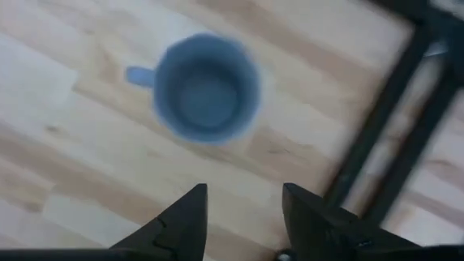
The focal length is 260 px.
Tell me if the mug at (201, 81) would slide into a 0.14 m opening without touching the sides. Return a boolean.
true
